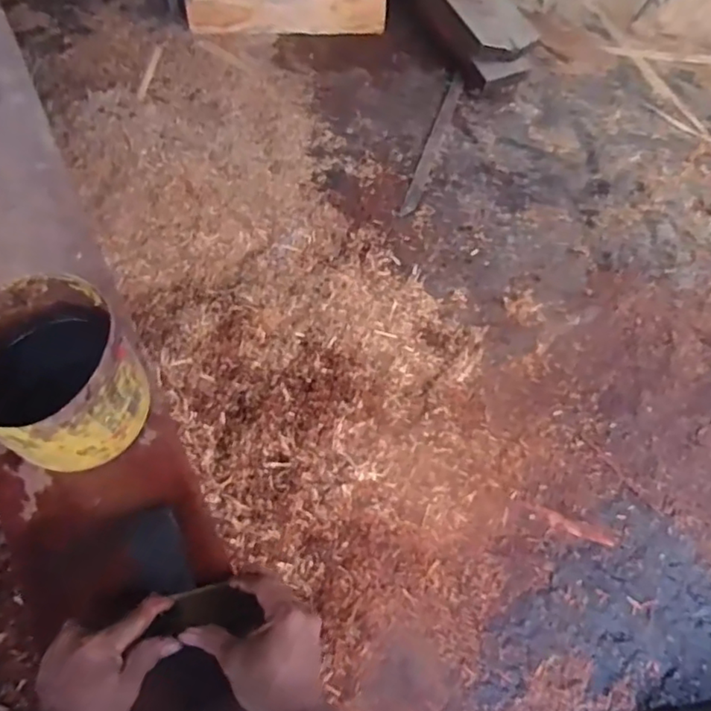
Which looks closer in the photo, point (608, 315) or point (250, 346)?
point (250, 346)

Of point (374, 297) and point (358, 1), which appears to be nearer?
point (374, 297)

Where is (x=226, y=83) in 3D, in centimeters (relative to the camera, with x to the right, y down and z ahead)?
(-47.2, -98.3, 219.0)

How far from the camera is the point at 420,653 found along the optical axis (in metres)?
1.359

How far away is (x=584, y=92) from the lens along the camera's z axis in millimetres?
2403

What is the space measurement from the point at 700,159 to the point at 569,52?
71.8cm

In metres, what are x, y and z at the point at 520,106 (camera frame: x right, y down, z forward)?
(0.628, -0.946, 2.352)

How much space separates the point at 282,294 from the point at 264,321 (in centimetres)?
10.8

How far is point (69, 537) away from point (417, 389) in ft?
3.709

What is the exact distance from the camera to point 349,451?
1.468 meters

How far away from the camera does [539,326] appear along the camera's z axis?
1.839m

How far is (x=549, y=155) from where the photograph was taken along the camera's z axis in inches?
88.47

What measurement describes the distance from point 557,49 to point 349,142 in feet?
3.460

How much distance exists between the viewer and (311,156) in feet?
6.902

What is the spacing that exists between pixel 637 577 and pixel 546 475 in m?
0.335

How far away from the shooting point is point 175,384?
4.784 ft

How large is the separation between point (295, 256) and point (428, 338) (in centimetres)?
46.7

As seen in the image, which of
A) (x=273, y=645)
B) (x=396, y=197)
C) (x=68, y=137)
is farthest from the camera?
(x=396, y=197)

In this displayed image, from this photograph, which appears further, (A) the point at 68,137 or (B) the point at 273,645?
(A) the point at 68,137

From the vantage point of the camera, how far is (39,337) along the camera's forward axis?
0.649 meters

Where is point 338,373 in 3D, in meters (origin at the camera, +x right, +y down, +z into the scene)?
(-0.046, 0.051, 1.574)

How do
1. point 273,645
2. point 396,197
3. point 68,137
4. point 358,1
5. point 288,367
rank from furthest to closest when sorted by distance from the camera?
point 358,1 > point 396,197 > point 68,137 > point 288,367 > point 273,645

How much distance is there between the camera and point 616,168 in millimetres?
2210
